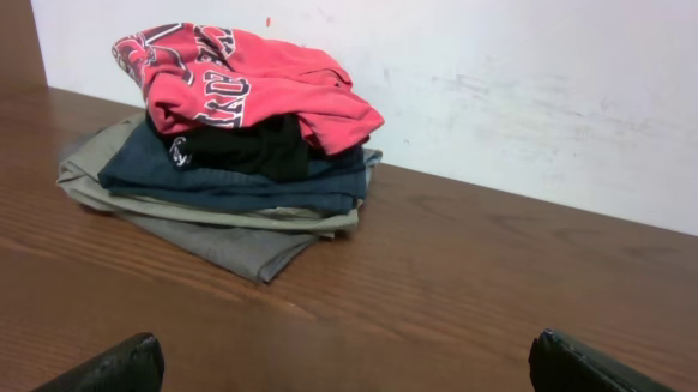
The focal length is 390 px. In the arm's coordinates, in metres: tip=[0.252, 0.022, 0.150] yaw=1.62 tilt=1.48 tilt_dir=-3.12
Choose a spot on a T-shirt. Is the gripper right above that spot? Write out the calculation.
T-shirt: at (244, 80)
Going straight down, the gripper lands: below the picture
Error right in the picture ≈ -0.095 m
Error up in the picture ≈ 0.318 m
Picture right, in the arm's axes = (cos(yaw), sin(yaw)) = (cos(1.62), sin(1.62)) = (-0.049, 0.999)
Picture up, in the arm's axes = (-sin(yaw), cos(yaw)) = (-0.999, -0.049)
Move = error right · picture right + error up · picture up = -0.095 · (-0.049, 0.999) + 0.318 · (-0.999, -0.049) = (-0.313, -0.110) m
New position = tip + move = (0.252, 0.022) + (-0.313, -0.110) = (-0.061, -0.088) m
Length of the move = √((-0.313)² + (-0.110)²) = 0.332 m
Lined up (within 0.02 m)? 0.332 ≥ 0.02, so no
